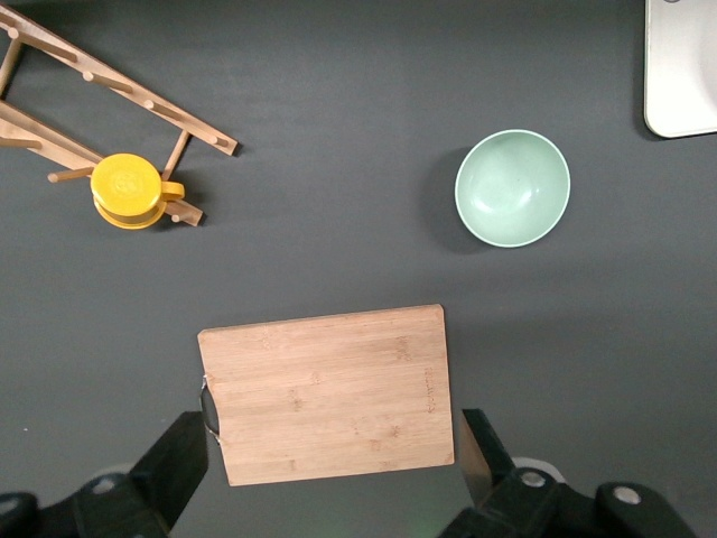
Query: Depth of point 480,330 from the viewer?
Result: 594 mm.
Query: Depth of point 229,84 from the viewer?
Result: 528 mm.
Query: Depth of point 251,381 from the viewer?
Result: 595 mm.
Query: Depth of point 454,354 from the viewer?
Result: 601 mm.
